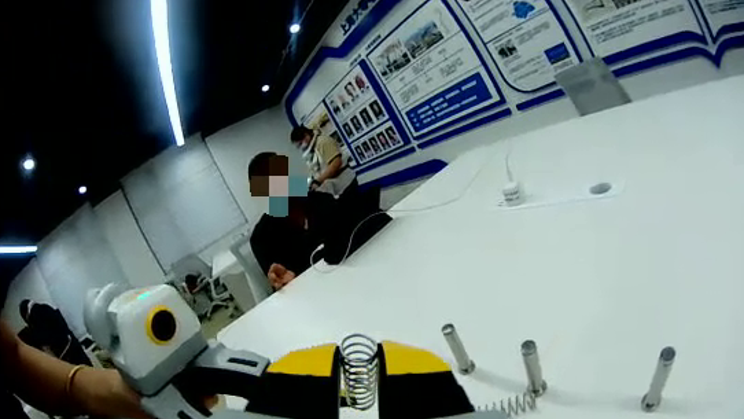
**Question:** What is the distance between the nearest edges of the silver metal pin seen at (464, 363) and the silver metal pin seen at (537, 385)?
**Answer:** ~2.6 in

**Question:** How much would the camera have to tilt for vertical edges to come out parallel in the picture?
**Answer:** ~11°

